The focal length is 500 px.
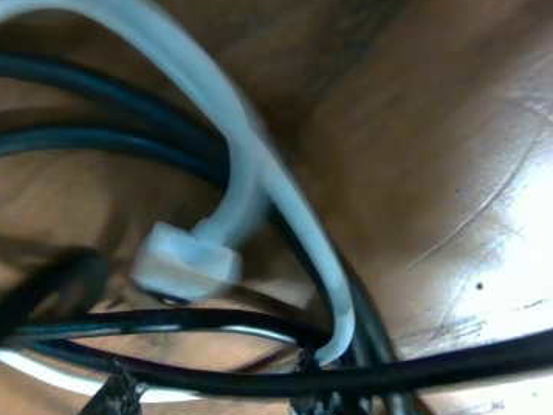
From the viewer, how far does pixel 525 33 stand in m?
0.070

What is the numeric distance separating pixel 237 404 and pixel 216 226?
47 mm

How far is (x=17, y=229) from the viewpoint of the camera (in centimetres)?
9.7

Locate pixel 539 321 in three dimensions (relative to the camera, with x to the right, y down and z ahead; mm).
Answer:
(43, 19, 89)

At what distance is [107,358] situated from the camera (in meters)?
0.103

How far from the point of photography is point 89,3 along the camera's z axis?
73 millimetres

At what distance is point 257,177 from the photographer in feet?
0.269

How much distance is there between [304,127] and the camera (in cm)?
7.9

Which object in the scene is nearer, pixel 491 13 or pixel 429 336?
pixel 491 13

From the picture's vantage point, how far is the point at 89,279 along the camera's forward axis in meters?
0.098

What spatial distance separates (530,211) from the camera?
8.0 centimetres

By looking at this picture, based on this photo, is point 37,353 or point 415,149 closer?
point 415,149

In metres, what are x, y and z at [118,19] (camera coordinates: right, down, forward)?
(-0.024, -0.028, 0.074)

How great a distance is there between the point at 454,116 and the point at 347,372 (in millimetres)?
43

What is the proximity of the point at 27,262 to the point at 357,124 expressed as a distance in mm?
73

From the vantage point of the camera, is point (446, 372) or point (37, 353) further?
point (37, 353)

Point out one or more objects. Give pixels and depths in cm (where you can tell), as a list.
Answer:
- white plug (185,264): 8.8 cm
- black cord (440,358)
